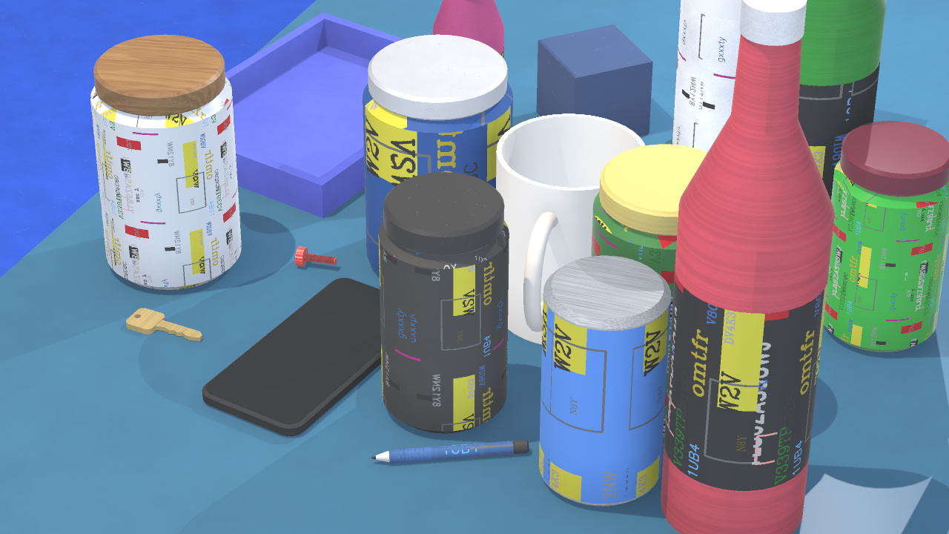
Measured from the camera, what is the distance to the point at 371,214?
54.77 inches

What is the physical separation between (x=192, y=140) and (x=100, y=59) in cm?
7.6

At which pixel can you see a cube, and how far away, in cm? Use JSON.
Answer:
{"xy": [595, 77], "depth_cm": 151.6}

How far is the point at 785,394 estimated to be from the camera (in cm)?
115.0

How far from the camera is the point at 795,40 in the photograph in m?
1.066

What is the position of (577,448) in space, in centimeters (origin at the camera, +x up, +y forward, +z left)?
(-9.5, 120.7, -5.4)

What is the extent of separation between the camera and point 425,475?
1.252m

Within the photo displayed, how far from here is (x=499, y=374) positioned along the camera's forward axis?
127.5cm

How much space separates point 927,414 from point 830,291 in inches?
3.79

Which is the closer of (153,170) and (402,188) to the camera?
(402,188)

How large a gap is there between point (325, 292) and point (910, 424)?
354 millimetres

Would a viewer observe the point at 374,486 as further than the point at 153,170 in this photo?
No

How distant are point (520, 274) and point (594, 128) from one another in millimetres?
101

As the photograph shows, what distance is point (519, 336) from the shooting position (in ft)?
4.466

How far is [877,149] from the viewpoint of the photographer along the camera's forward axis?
130.3 centimetres

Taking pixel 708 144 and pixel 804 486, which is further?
pixel 708 144

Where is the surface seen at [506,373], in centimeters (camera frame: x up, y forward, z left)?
(-6.0, 129.1, -1.8)

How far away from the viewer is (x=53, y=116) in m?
2.886

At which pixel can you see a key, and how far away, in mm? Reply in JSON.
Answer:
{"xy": [158, 322], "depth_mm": 1366}
